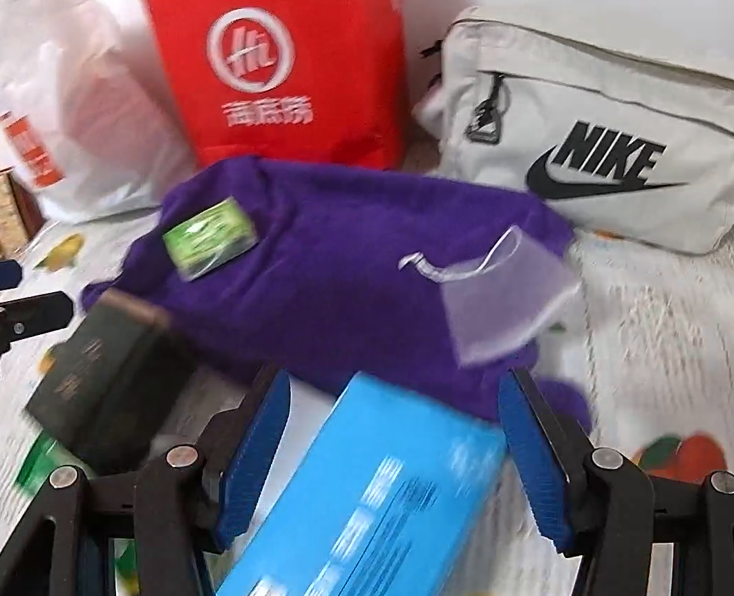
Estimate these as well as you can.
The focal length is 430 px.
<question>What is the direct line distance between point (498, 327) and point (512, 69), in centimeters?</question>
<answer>They're about 21 cm apart.</answer>
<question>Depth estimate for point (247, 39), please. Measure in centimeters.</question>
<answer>About 31 cm.</answer>
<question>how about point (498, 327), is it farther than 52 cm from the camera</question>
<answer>no</answer>
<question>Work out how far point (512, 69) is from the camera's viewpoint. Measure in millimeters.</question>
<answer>That's 301 mm.</answer>
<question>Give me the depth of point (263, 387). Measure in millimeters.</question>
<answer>It's about 103 mm away.</answer>
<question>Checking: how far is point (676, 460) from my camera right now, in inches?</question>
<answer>Roughly 8 in from the viewpoint.</answer>
